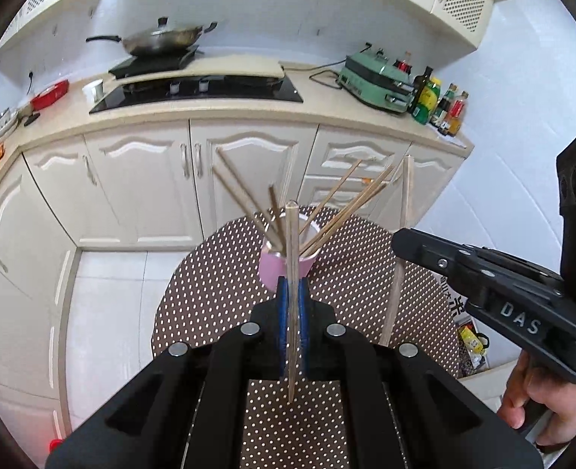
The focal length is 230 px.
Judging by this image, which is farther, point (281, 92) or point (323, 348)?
point (281, 92)

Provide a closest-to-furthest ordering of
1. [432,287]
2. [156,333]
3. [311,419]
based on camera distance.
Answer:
1. [311,419]
2. [156,333]
3. [432,287]

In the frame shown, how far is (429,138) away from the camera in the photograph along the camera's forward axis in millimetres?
754

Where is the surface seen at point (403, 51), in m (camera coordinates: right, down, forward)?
(0.636, -1.000, 0.862)

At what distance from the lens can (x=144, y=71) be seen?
0.497m

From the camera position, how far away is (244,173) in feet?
2.553

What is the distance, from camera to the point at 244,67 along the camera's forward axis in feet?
2.019

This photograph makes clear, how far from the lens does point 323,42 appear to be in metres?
0.838

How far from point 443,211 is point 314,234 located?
1099 millimetres

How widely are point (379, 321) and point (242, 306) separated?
9.29 inches

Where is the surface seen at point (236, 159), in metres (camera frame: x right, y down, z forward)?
(-0.172, -0.245, 0.725)

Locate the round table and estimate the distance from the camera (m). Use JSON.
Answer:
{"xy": [367, 279], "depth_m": 0.417}

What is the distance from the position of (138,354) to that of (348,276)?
96.1 centimetres

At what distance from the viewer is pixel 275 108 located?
59.9cm

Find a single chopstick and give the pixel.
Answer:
[292,258]

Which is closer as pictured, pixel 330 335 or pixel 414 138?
pixel 330 335

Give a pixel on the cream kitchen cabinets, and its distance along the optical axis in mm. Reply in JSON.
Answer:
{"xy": [141, 181], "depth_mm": 702}

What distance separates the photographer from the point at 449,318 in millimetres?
383

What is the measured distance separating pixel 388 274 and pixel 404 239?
0.343 meters

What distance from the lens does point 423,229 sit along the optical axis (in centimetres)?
121.1
